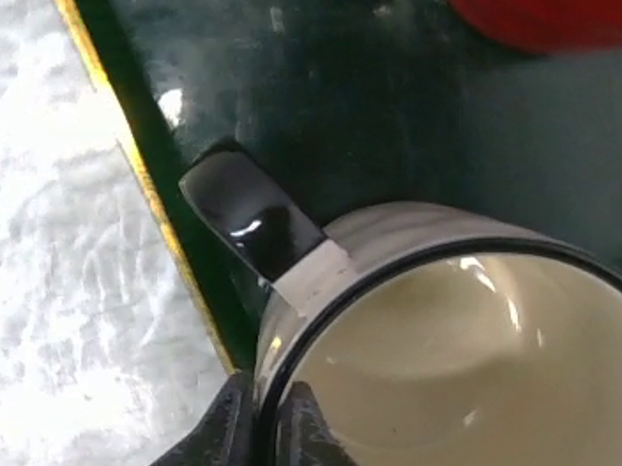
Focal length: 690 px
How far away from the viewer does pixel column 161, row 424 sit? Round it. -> 8 inches
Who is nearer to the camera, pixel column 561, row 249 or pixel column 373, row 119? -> pixel column 561, row 249
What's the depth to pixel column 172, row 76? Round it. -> 8 inches
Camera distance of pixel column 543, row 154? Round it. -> 8 inches
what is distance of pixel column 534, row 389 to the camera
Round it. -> 7 inches
